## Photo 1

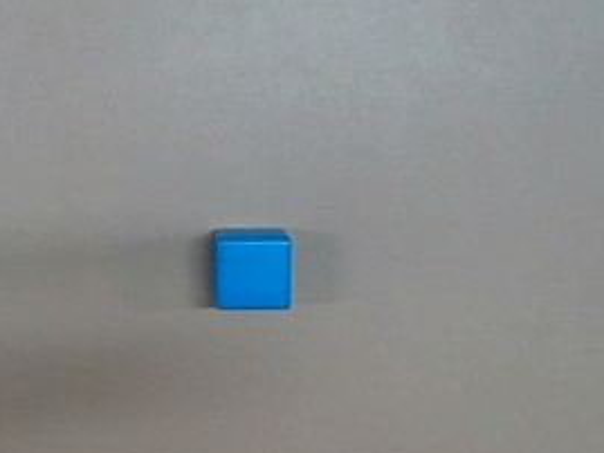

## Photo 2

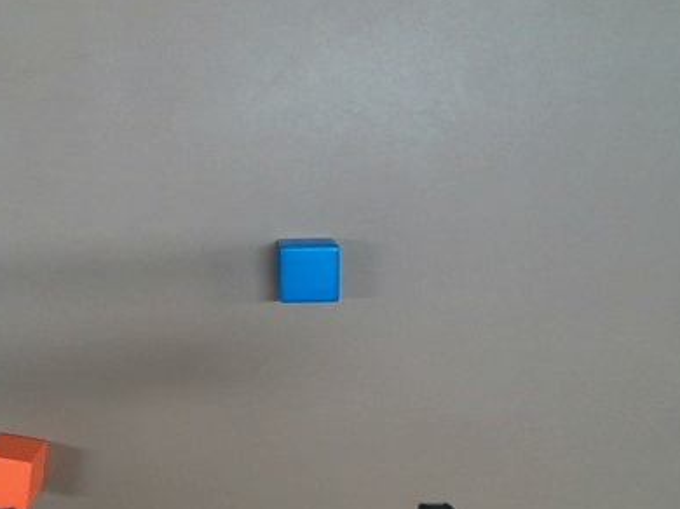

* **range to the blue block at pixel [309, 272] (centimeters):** 56.8
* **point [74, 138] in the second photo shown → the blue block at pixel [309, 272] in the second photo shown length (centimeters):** 23.9
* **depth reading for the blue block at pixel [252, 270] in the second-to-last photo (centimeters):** 57.5
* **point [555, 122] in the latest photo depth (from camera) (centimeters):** 62.1
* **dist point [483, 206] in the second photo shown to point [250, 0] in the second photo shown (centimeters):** 27.3
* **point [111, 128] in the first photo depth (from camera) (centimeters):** 59.7
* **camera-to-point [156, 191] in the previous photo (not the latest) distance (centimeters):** 60.7
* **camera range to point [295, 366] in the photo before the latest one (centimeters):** 63.5
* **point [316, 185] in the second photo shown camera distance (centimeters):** 60.5
